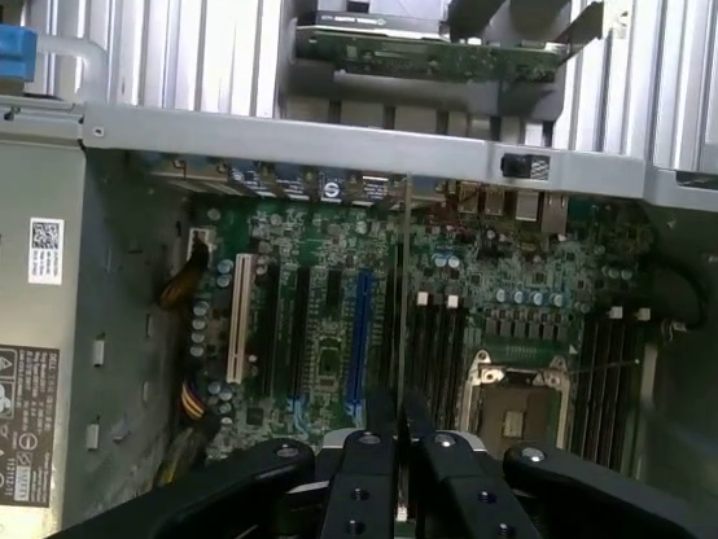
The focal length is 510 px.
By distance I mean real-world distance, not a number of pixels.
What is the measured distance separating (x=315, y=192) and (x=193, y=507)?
0.740 ft

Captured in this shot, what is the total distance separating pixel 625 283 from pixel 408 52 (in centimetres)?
22.3

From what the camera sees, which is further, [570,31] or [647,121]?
[647,121]

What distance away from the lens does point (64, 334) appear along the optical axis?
0.20m

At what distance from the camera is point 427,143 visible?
201mm

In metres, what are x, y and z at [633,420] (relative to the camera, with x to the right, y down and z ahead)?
(0.200, 0.110, 0.375)

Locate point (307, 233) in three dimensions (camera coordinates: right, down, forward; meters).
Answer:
(-0.035, -0.025, 0.350)

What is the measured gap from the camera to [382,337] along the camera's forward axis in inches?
14.01

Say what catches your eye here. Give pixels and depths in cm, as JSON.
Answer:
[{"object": "CPU socket", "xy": [513, 403], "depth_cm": 36.7}, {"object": "ram", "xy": [421, 342], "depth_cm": 35.7}]

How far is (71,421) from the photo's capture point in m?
0.21

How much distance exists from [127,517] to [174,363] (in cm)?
27.9

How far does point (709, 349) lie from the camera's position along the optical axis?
1.036 ft

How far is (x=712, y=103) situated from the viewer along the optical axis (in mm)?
384

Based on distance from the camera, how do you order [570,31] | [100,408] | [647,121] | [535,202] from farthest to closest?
[647,121], [535,202], [570,31], [100,408]

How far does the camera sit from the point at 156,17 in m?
0.35

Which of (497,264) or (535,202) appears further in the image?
(497,264)

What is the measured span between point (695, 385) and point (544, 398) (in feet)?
0.31

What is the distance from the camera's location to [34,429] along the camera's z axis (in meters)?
0.20
